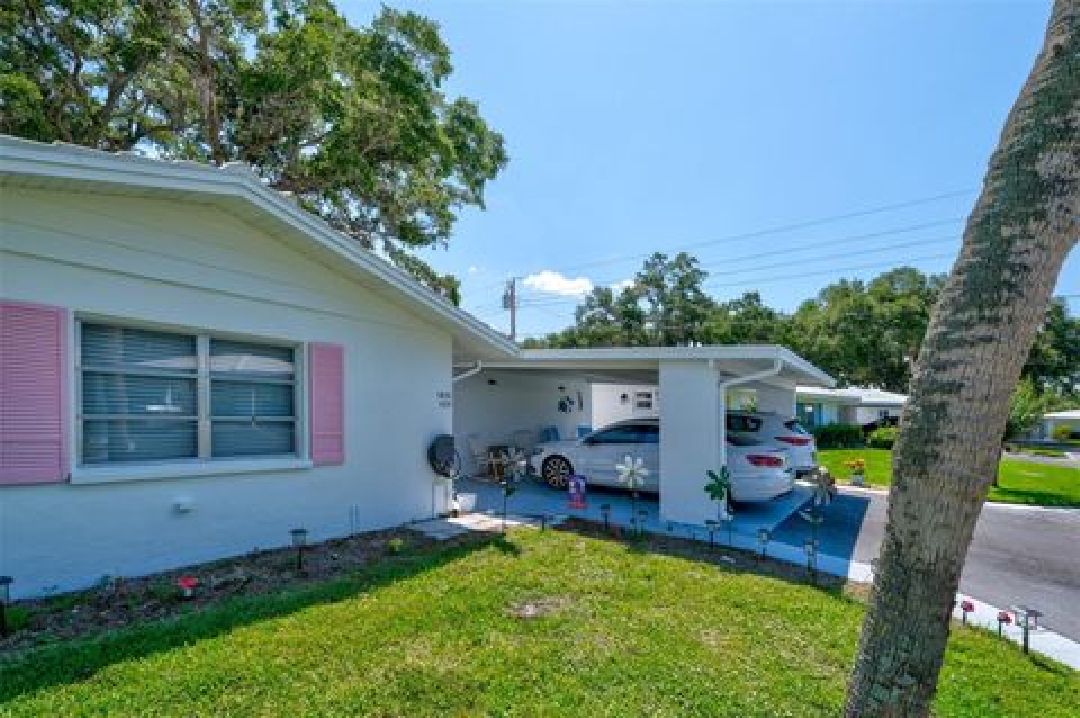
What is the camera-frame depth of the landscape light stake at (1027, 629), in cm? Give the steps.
Edges: (1018, 607), (1027, 653)
True size across the line of sight ≈ 38.6 cm
Size in pixels = √((1027 − 1018)² + (653 − 607)²) = 47 px
Focal length ≈ 560 px
Depth = focal length × true size / size in pixels = 560 × 38.6 / 47 = 459.9 cm
